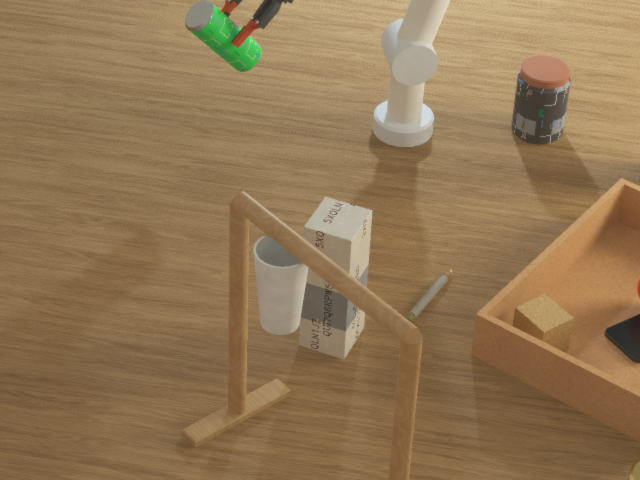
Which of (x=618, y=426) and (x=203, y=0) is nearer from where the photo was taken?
(x=618, y=426)

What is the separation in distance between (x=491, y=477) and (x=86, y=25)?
1221 millimetres

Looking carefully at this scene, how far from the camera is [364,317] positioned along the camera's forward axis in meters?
2.486

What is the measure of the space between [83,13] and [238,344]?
1.053 metres

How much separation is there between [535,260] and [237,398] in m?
0.489

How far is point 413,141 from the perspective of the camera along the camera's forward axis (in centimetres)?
283.0

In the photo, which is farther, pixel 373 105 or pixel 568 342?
pixel 373 105

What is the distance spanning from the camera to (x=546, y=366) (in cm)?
238.4

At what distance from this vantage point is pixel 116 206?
2694 mm

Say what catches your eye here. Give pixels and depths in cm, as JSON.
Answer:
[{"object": "cup", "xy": [278, 286], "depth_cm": 206.7}, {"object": "box", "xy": [545, 322], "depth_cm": 242.6}]

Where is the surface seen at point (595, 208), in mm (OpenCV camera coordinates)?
(405, -46, 2611)

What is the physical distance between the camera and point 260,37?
307.5cm

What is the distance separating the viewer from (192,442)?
2306 millimetres

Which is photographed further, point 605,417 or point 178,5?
point 178,5

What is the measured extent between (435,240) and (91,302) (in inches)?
20.62

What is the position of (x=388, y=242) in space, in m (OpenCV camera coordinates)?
(0.102, 0.004, 2.651)

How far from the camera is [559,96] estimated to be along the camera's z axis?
9.188 ft

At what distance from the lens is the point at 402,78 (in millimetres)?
2758
